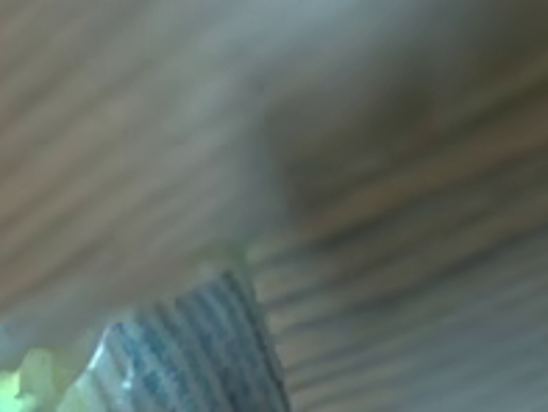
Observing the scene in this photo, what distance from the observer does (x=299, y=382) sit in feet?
0.73

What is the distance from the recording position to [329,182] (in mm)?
207

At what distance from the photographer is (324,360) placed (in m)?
0.22

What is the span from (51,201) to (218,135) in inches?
1.83

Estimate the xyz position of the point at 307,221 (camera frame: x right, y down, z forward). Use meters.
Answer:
(0.008, 0.004, 0.211)

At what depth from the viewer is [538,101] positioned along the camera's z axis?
19.3 cm

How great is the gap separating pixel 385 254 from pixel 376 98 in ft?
0.12

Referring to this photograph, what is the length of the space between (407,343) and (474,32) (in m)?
0.07

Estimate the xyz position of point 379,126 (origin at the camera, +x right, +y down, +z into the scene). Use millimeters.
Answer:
(23, -17, 201)

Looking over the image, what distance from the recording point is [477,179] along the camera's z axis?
201 millimetres

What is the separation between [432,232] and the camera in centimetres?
20.6

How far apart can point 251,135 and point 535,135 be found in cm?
6.2

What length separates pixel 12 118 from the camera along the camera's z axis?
217mm

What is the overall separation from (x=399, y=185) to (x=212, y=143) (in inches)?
1.71

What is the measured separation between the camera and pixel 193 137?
0.689 ft

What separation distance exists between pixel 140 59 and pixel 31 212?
4.9cm

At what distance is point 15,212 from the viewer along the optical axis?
224 mm

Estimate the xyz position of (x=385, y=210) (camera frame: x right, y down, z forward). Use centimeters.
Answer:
(2.5, 0.1, 20.6)
